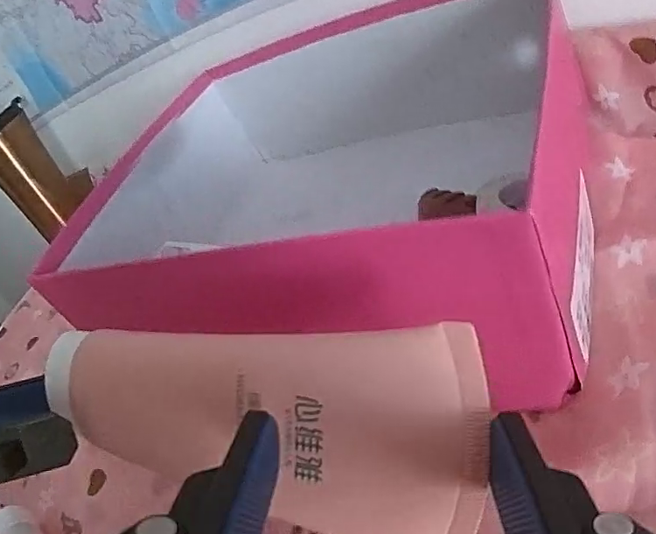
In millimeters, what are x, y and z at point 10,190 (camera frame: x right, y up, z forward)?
(-372, 92, 547)

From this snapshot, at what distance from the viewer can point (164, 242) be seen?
1.279 feet

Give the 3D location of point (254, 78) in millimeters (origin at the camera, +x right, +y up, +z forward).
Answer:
(-63, 155, 424)

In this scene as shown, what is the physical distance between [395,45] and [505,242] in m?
0.264

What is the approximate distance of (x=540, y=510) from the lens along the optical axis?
7.7 cm

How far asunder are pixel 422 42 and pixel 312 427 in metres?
0.306

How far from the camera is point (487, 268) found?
15.2 cm

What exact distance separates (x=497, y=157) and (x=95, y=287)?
25.5cm

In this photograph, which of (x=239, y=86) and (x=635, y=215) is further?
(x=239, y=86)

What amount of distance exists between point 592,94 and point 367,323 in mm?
249

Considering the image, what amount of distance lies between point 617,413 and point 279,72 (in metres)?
0.348

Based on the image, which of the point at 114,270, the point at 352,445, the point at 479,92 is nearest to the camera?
the point at 352,445

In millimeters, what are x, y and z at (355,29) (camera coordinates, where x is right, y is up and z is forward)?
(17, 171, 361)

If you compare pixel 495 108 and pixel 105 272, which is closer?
pixel 105 272

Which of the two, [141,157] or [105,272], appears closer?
[105,272]

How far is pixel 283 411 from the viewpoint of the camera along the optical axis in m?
0.128

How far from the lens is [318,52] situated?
0.386 meters

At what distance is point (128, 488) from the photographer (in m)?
0.278

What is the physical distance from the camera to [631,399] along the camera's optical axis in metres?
0.180

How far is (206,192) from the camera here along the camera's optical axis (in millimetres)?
432

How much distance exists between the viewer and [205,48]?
0.481 metres

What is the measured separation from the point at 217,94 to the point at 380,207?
0.635 ft

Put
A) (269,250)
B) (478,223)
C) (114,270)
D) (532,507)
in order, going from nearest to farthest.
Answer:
(532,507)
(478,223)
(269,250)
(114,270)
